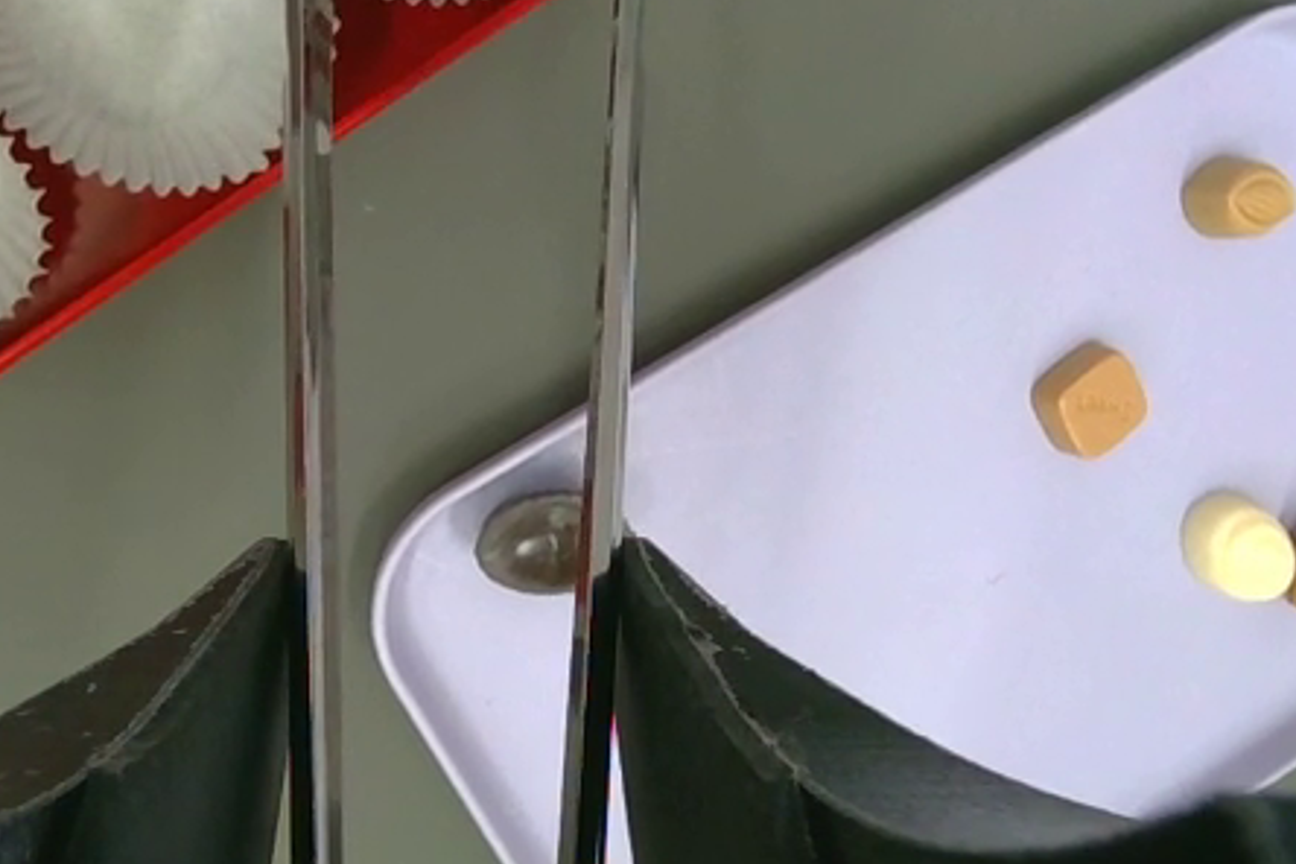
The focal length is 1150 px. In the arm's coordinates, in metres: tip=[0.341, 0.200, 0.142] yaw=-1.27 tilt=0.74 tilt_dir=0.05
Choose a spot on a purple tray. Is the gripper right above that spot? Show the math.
Purple tray: at (920, 576)
Where the gripper would land: (339, 406)
Error right in the picture ≈ 0.161 m
Error up in the picture ≈ -0.052 m
Picture right, in the arm's axes = (cos(yaw), sin(yaw)) = (cos(-1.27), sin(-1.27)) = (0.296, -0.955)
Picture up, in the arm's axes = (-sin(yaw), cos(yaw)) = (0.955, 0.296)
Move = error right · picture right + error up · picture up = 0.161 · (0.296, -0.955) + (-0.052) · (0.955, 0.296) = (-0.002, -0.169) m
Goal = tip + move = (0.341, 0.200) + (-0.002, -0.169) = (0.339, 0.031) m
Distance to move = √((-0.002)² + (-0.169)²) = 0.169 m
Lined up (within 0.02 m)? 0.169 ≥ 0.02, so no
